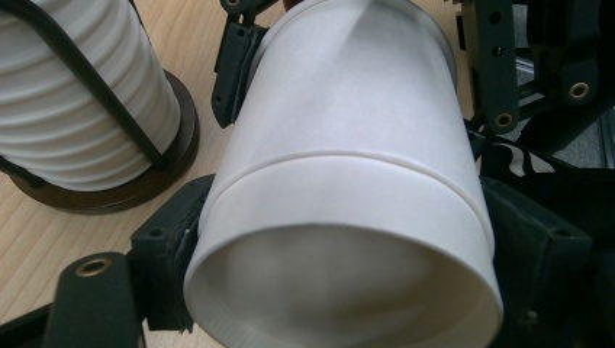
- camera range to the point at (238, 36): 113 mm
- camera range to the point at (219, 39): 243 mm
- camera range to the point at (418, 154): 58 mm
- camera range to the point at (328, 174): 54 mm
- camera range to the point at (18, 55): 97 mm
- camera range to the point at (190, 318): 73 mm
